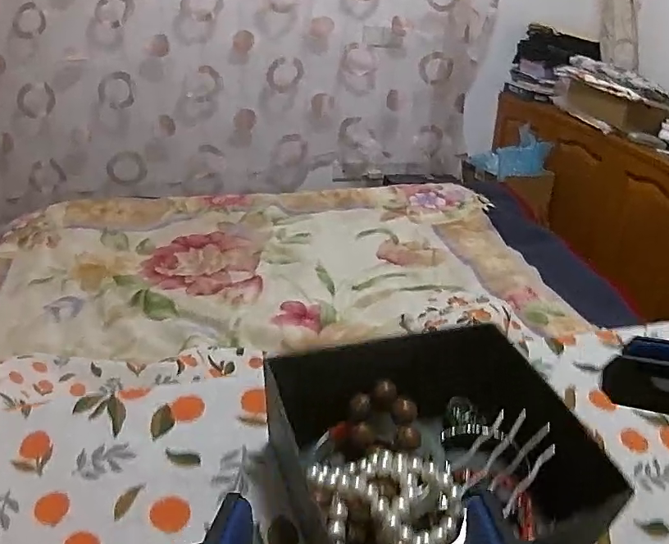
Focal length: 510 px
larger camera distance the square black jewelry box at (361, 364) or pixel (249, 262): Pixel (249, 262).
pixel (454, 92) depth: 206.7 cm.
